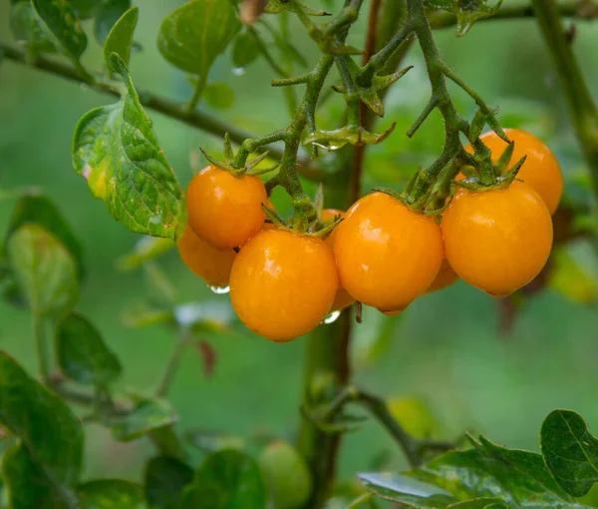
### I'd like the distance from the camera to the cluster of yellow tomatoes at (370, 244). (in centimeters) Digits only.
29.0

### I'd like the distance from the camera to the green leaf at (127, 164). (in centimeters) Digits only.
28.9

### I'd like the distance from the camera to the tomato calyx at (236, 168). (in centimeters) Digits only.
30.4

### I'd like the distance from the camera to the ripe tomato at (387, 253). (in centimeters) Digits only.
28.9

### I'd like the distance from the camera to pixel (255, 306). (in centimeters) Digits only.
29.5

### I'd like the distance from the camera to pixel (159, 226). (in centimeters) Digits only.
28.4

